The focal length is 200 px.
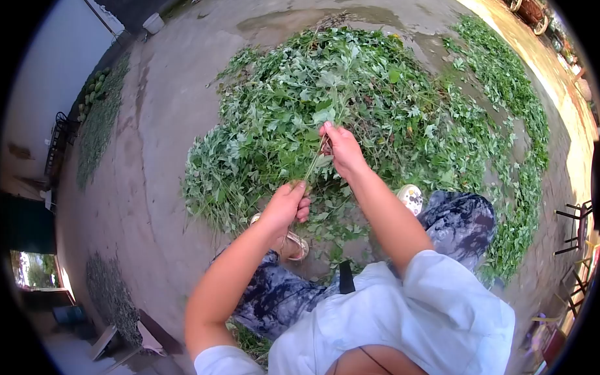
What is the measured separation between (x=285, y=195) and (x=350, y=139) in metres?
0.155

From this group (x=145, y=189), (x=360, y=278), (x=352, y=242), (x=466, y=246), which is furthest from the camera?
(x=145, y=189)

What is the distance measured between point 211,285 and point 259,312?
0.155 metres

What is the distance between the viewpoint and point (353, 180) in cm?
35.9

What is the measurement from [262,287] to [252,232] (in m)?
0.151

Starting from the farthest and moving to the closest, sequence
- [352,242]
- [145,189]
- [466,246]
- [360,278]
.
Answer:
[145,189] → [352,242] → [360,278] → [466,246]

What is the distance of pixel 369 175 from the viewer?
34.1cm

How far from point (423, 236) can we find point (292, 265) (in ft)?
1.924

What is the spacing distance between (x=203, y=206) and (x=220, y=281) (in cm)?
62.1

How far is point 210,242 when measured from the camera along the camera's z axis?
0.869m

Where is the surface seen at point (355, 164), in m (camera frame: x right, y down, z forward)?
(0.098, -0.041, 0.343)

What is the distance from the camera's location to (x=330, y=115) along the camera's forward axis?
1.233ft

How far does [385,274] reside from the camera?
14.69 inches

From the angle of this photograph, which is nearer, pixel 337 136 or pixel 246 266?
pixel 246 266

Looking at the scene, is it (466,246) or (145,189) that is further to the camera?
(145,189)

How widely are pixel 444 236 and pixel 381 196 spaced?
0.173 meters

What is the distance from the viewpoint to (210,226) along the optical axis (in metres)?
0.853

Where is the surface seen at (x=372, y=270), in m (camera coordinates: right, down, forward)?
(0.168, 0.193, 0.412)

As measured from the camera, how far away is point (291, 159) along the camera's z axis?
2.044ft

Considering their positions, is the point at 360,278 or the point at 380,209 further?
the point at 360,278

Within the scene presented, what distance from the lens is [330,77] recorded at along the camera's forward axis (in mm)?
379

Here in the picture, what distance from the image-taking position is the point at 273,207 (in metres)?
0.318

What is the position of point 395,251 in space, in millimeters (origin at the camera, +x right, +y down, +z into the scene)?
(170, 115, 313)
